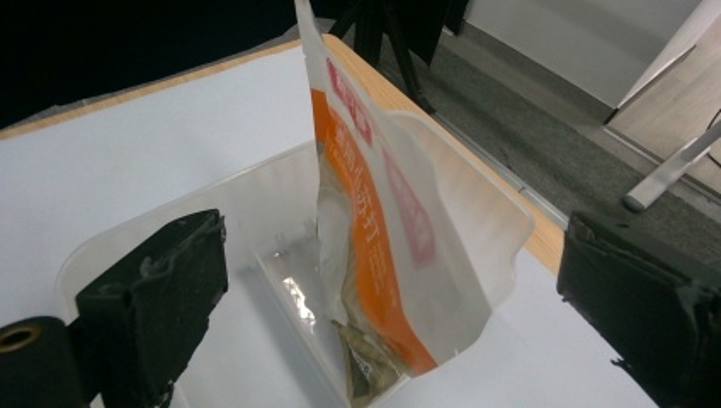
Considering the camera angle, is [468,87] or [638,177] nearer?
[638,177]

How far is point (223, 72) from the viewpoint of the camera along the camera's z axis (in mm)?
422

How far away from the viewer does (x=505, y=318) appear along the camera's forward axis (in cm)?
27.5

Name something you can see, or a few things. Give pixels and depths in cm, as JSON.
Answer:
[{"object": "pouch", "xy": [383, 237], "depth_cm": 14.9}, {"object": "bin", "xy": [109, 247], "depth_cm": 19.5}]

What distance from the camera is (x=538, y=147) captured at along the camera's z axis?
1.343 metres

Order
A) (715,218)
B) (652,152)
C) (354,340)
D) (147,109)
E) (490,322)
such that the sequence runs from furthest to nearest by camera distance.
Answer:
1. (652,152)
2. (715,218)
3. (147,109)
4. (490,322)
5. (354,340)

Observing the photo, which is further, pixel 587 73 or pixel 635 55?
pixel 587 73

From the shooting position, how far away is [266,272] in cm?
28.0

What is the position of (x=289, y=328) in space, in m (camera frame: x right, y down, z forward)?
(-0.049, 0.088, 0.258)

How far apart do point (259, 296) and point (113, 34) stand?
1.097 metres

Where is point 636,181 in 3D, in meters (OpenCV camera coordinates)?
(0.973, -0.079, 1.289)

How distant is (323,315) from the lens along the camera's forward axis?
26.6cm

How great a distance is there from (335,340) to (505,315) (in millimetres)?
129

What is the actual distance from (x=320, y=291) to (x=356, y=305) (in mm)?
108

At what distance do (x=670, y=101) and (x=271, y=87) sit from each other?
1.864 m

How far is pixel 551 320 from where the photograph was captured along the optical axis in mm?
278

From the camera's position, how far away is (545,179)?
125.8 cm

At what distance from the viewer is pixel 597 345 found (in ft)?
0.882
